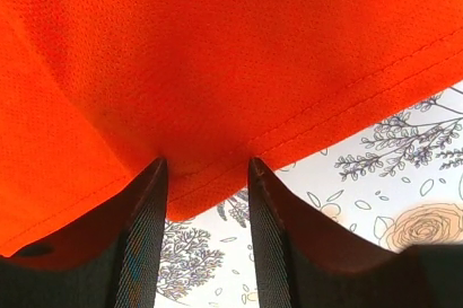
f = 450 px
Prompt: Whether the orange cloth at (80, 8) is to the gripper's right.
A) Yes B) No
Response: B

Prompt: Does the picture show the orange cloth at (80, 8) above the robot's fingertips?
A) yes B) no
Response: A

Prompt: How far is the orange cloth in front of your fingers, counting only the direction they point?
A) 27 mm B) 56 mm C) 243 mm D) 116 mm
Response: A

